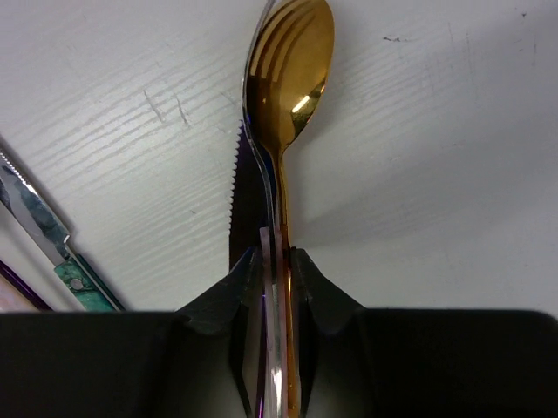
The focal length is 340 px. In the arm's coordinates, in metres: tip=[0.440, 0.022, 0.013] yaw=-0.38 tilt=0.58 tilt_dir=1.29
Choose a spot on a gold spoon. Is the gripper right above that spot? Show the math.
Gold spoon: at (293, 50)
Where the gripper would land: (276, 255)
Offset right in the image: about 0.009 m
Offset up in the image: about 0.081 m
Image right, in the arm's axes = (cos(yaw), sin(yaw)) = (cos(-0.38), sin(-0.38)) = (0.929, -0.371)
Image up, in the arm's axes = (-sin(yaw), cos(yaw)) = (0.371, 0.929)
Move = offset right * image right + offset up * image up = 0.009 * (0.929, -0.371) + 0.081 * (0.371, 0.929) = (0.038, 0.072) m
New position = tip + move = (0.440, 0.022) + (0.038, 0.072) = (0.478, 0.094) m
Distance to move = sqrt(0.038^2 + 0.072^2) = 0.081 m
Lined up (within 0.02 m)? 0.081 >= 0.02, so no
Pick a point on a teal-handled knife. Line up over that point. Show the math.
Teal-handled knife: at (22, 199)
Where the gripper would land: (276, 255)
Offset right in the image: about -0.117 m
Offset up in the image: about 0.023 m
Image right, in the arm's axes = (cos(yaw), sin(yaw)) = (cos(-0.38), sin(-0.38)) = (0.929, -0.371)
Image up, in the arm's axes = (-sin(yaw), cos(yaw)) = (0.371, 0.929)
Move = offset right * image right + offset up * image up = -0.117 * (0.929, -0.371) + 0.023 * (0.371, 0.929) = (-0.100, 0.065) m
New position = tip + move = (0.440, 0.022) + (-0.100, 0.065) = (0.340, 0.087) m
Distance to move = sqrt((-0.100)^2 + 0.065^2) = 0.119 m
Already lined up (within 0.02 m)? 0.119 >= 0.02, so no
